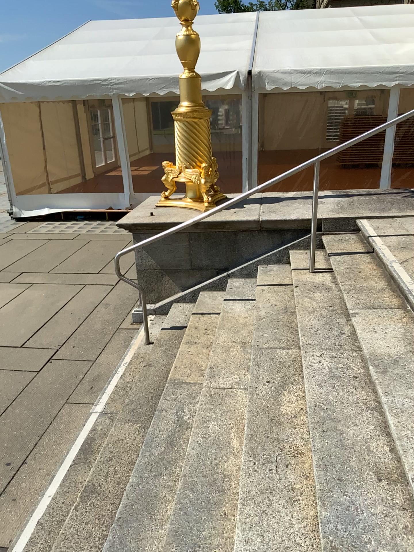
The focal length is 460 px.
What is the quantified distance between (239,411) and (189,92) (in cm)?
337

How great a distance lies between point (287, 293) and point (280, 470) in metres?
1.92

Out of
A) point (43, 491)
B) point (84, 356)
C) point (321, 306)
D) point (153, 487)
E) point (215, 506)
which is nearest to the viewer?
point (215, 506)

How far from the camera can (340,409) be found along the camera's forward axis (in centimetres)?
212

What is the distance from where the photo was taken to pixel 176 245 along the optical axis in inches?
186

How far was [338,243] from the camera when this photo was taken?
4.02 metres

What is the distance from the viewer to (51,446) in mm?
3164

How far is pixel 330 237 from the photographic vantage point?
13.8ft

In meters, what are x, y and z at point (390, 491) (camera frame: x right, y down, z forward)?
(0.67, 0.81, 1.68)

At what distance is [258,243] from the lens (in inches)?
181

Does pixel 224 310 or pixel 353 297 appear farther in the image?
pixel 224 310

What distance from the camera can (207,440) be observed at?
244 centimetres

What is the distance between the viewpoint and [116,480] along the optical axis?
2.51 metres

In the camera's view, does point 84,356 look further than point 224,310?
Yes

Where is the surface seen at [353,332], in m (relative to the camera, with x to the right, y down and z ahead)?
(0.89, 0.37, 2.76)

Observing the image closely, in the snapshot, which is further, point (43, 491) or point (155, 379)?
point (155, 379)

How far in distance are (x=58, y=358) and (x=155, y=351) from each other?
1171mm

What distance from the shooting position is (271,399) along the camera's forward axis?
250 centimetres

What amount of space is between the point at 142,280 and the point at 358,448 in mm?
3332

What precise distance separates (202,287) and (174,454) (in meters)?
2.38

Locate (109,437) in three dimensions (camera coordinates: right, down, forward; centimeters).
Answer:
(-61, 107, 292)

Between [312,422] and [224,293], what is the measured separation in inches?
97.0

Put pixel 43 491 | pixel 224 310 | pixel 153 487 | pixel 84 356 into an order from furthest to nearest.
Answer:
pixel 84 356
pixel 224 310
pixel 43 491
pixel 153 487
